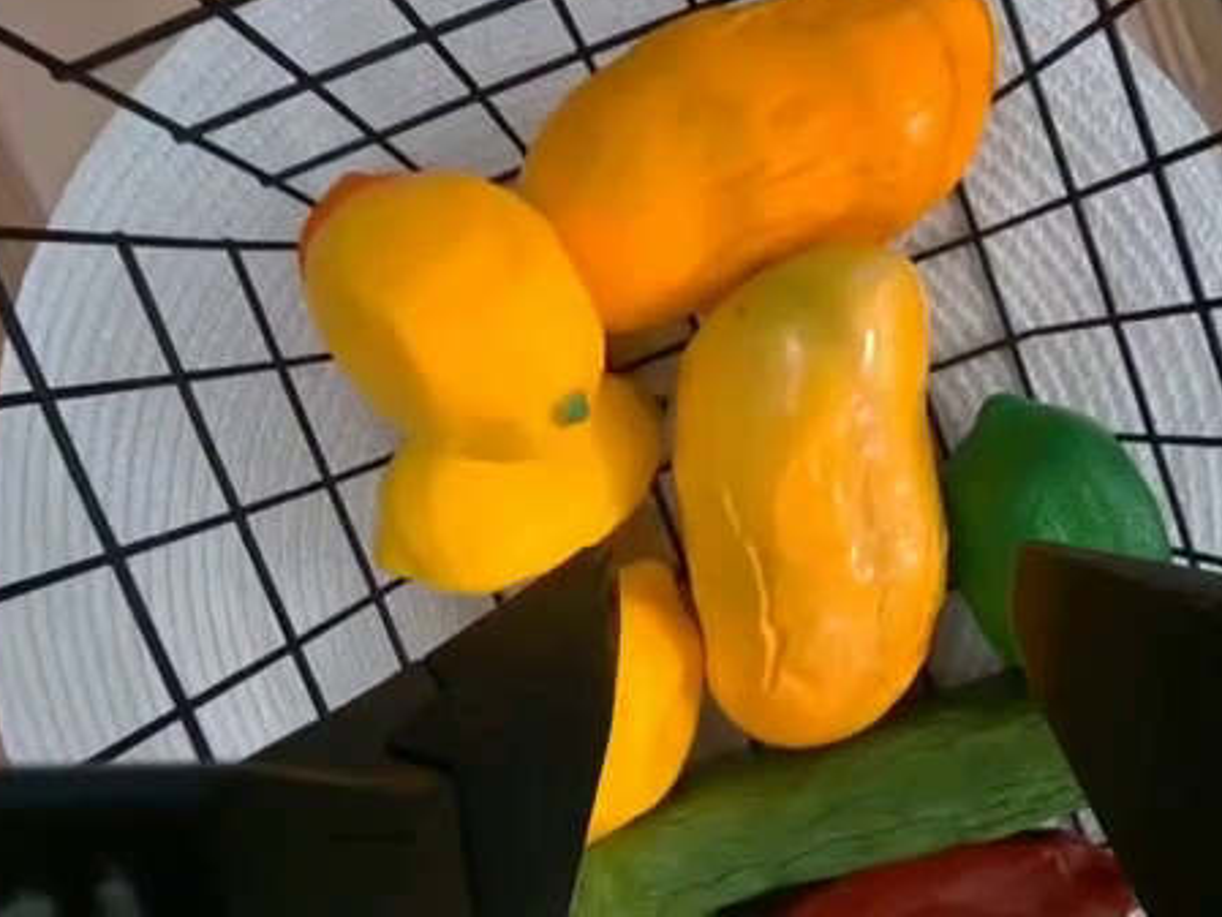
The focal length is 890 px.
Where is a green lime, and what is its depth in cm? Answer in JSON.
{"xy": [1046, 493], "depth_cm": 19.3}
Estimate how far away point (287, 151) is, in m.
0.236
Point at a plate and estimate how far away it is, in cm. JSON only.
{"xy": [74, 651], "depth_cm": 24.8}
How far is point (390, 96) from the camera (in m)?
0.235
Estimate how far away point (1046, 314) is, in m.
0.238
